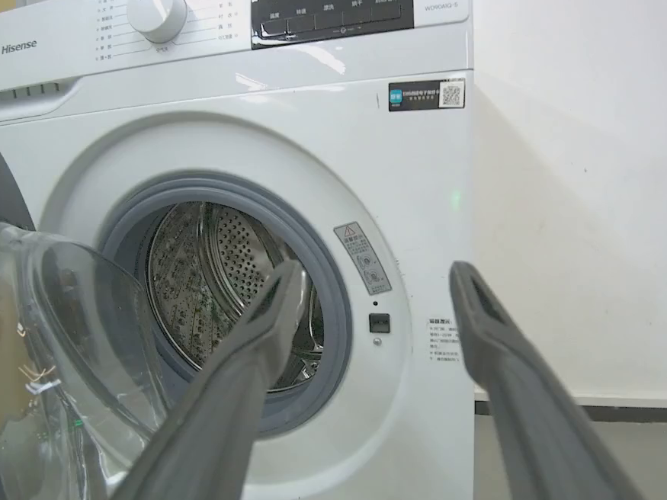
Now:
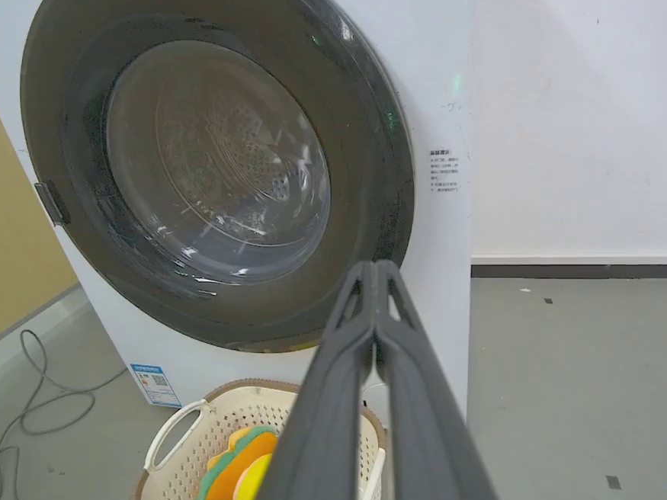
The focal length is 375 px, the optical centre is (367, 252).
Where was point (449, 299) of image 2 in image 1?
[448, 476]
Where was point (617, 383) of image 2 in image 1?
out of view
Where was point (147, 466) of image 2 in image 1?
out of view
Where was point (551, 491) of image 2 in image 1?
out of view
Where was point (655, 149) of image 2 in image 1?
[653, 289]
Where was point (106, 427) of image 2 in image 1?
out of view
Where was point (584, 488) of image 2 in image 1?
out of view
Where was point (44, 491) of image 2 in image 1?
out of view
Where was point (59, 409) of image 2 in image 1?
out of view
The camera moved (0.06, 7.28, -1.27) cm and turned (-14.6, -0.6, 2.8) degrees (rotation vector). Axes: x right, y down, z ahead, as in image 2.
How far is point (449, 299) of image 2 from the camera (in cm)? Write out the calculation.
Same point in image 1: (448, 476)
Lens distortion: small
Corrected for the turn = (448, 476) rotated by (14.6, 0.6, -2.8) degrees = (451, 358)
Disparity in y = 358 - 299 = 59 px
Pixels from centre = 358 - 252 = 106 px
Depth = (focal length * move down - pixels from centre * move ahead) / disparity = (375 * 7.28 - 106 * (-1.27)) / 59 = (2730 - (-134.62)) / 59 = 2864.62 / 59 = 48.6 cm
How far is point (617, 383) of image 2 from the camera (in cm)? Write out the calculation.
Same point in image 1: out of view, so can't triangulate
Estimated depth ≈ 68.5 cm
